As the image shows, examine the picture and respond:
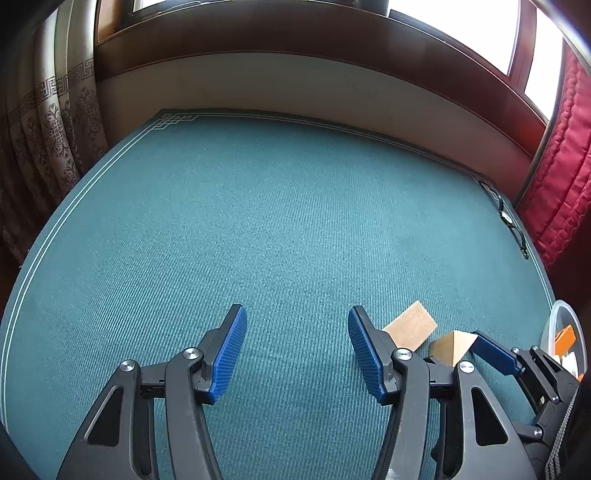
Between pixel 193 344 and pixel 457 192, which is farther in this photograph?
pixel 457 192

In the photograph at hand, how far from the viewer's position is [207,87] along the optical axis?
0.32m

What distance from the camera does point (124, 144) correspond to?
0.26 meters

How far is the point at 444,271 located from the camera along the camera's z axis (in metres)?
0.19

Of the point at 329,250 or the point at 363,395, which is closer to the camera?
the point at 363,395

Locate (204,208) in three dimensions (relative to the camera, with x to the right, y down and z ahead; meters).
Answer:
(-0.085, -0.039, 0.197)

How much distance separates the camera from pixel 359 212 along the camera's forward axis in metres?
0.22

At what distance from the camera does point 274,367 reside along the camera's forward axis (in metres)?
0.12

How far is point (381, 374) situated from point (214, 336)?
6.8cm

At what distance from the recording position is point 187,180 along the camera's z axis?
21.9cm

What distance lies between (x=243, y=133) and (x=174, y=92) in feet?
0.72

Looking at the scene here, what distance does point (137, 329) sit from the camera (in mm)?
123

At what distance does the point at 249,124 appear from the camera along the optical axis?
0.32m

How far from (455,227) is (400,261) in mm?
123

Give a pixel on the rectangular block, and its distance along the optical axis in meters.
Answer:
[410,328], 0.136 meters

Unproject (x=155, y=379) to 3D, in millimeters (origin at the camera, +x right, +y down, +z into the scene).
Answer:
(-52, 48, 62)

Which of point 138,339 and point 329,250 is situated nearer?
point 138,339

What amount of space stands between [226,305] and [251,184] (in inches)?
5.21
